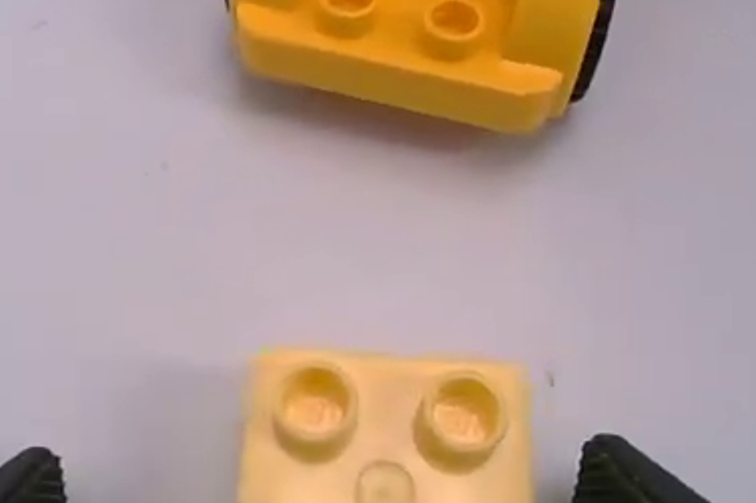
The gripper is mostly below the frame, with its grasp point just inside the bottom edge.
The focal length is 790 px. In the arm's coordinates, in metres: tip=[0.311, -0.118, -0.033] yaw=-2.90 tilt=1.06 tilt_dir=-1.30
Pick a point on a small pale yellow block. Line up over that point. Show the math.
Small pale yellow block: at (382, 497)
Where the gripper would land: (322, 486)
Offset right in the picture: about 0.007 m
Offset up in the picture: about -0.005 m
Picture right, in the arm's axes = (cos(yaw), sin(yaw)) = (cos(-2.90), sin(-2.90)) = (-0.971, -0.239)
Picture up, in the arm's axes = (-sin(yaw), cos(yaw)) = (0.239, -0.971)
Move = offset right * picture right + offset up * picture up = 0.007 * (-0.971, -0.239) + (-0.005) * (0.239, -0.971) = (-0.008, 0.003) m
New position = tip + move = (0.311, -0.118) + (-0.008, 0.003) = (0.303, -0.115) m
Length of the move = sqrt((-0.008)^2 + 0.003^2) = 0.009 m
Already lined up (within 0.02 m)? 0.009 < 0.02, so yes
